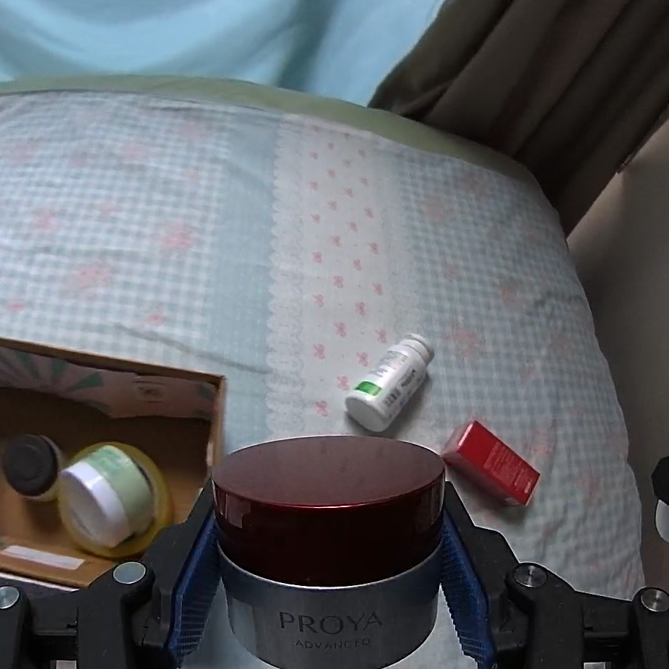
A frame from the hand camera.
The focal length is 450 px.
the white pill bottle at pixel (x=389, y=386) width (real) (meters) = 0.04
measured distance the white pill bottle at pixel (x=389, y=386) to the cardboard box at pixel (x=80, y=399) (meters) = 0.28
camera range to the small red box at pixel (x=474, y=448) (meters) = 0.42
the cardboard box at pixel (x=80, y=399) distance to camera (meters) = 0.35
